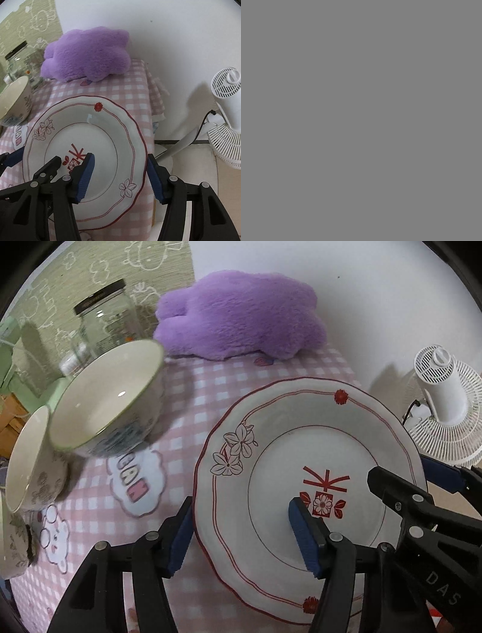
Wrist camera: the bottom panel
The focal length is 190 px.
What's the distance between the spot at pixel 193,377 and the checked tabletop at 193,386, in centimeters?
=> 1.5 centimeters
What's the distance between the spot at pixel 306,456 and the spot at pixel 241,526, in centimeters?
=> 6.9 centimeters
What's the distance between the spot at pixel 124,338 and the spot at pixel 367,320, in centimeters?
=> 42.5 centimeters
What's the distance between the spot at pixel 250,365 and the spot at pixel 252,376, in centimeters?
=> 2.1 centimeters
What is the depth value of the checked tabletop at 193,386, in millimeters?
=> 192 millimeters
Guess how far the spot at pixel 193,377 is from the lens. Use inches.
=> 7.8 inches
